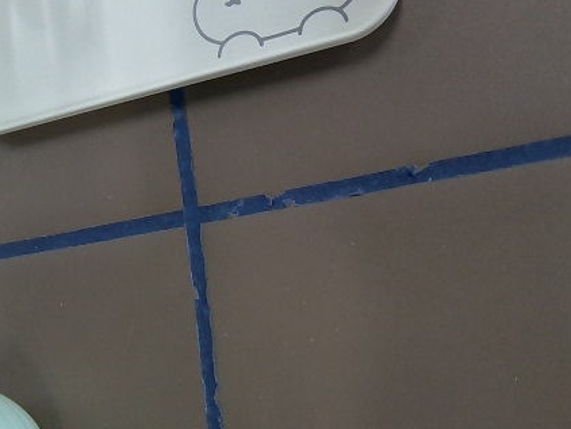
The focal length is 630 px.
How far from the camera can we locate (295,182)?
0.345 metres

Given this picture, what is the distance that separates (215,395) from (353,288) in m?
0.102

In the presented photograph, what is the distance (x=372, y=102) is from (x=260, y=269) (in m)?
0.110

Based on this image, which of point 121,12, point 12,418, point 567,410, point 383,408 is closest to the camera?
point 567,410

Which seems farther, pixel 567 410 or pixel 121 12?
pixel 121 12

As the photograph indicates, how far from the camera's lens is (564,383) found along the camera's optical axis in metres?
0.290

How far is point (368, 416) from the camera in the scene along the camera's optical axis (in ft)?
1.057

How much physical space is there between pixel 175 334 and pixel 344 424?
110mm

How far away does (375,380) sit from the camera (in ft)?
1.057

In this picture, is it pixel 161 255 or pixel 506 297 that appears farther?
pixel 161 255

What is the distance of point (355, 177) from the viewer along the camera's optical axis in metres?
0.333

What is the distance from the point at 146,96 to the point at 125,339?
147 millimetres

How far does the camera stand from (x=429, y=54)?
1.057 ft

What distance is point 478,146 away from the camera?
12.23 inches

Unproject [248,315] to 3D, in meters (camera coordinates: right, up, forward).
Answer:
(-0.021, -0.057, 0.350)

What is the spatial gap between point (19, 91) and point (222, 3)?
153mm

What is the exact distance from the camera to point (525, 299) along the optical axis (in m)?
0.298

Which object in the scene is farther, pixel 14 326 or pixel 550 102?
pixel 14 326

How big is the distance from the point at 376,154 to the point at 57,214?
20.9 cm

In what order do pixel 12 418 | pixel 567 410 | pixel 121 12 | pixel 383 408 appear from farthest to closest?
pixel 121 12, pixel 12 418, pixel 383 408, pixel 567 410

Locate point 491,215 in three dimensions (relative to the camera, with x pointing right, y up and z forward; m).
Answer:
(0.102, -0.001, 0.306)

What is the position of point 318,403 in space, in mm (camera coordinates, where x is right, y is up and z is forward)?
(18, -101, 332)

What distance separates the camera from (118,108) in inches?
15.36
